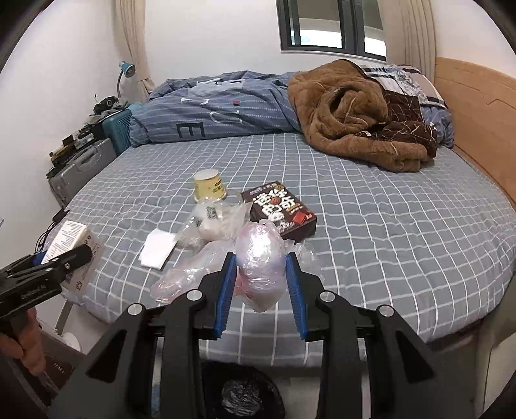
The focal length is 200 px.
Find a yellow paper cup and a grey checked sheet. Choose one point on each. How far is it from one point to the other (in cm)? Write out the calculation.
Yellow paper cup: at (208, 185), depth ≈ 46.2 cm
Grey checked sheet: at (425, 243), depth ≈ 32.7 cm
Difference in the image plane ≈ 50.7 cm
Depth difference = 46.2 - 32.7 = 13.5 cm
Distance = √(difference in the image plane² + depth difference²) = √(50.7² + 13.5²) = 52.5 cm
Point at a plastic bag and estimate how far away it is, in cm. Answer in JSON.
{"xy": [212, 221], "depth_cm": 35.3}
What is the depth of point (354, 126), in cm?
66.7
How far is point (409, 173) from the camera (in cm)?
55.9
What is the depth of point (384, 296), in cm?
26.1
